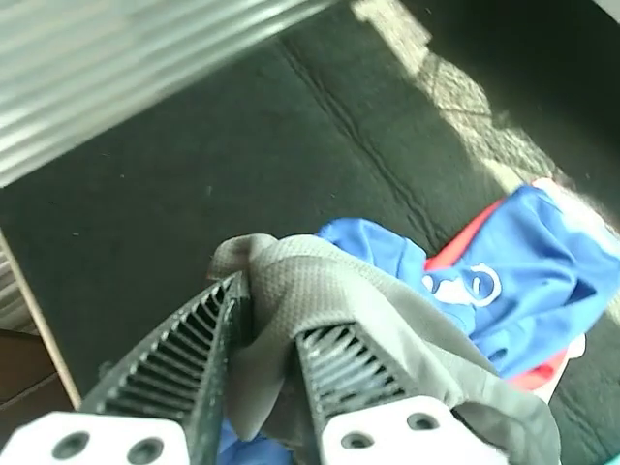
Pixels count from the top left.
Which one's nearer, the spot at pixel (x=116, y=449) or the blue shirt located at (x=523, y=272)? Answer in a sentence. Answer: Checking the spot at pixel (x=116, y=449) against the blue shirt located at (x=523, y=272), the one with less depth is the spot at pixel (x=116, y=449).
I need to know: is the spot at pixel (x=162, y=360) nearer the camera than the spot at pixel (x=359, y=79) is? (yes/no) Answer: yes
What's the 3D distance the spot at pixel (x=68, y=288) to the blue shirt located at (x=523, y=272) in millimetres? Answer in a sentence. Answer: Measured point to point, the spot at pixel (x=68, y=288) and the blue shirt located at (x=523, y=272) are 376 mm apart.
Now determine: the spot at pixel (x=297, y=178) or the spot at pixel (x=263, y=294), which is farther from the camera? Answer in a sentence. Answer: Comparing the spot at pixel (x=263, y=294) and the spot at pixel (x=297, y=178), the more distant object is the spot at pixel (x=297, y=178).
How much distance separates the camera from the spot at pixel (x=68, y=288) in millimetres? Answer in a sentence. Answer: Measured from the camera, the spot at pixel (x=68, y=288) is 384 mm away.
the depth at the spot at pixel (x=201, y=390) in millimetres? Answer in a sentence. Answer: The camera is separated from the spot at pixel (x=201, y=390) by 87 mm.
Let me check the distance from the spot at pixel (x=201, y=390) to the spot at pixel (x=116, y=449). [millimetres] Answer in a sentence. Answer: The 3D distance between the spot at pixel (x=201, y=390) and the spot at pixel (x=116, y=449) comes to 21 mm.
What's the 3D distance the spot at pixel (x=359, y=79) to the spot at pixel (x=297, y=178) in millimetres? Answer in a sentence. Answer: Measured point to point, the spot at pixel (x=359, y=79) and the spot at pixel (x=297, y=178) are 129 mm apart.
